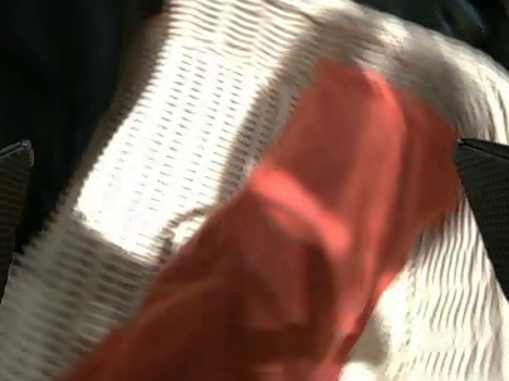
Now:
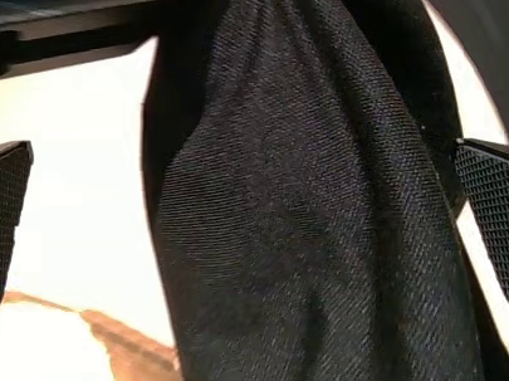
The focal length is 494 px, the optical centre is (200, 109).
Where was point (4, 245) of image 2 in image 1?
on the gripper
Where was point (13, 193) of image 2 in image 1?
on the gripper
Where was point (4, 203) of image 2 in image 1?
on the gripper
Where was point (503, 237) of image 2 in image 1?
on the gripper
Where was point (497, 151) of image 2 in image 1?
on the gripper
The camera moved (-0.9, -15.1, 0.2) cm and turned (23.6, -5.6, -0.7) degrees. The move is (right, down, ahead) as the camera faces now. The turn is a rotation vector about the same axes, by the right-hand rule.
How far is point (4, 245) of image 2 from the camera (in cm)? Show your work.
Same point in image 1: it moves with the camera, so can't triangulate
Depth by eye ≈ 9.5 cm
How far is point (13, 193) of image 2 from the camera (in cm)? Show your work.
Same point in image 1: it moves with the camera, so can't triangulate
Depth by eye ≈ 10.0 cm
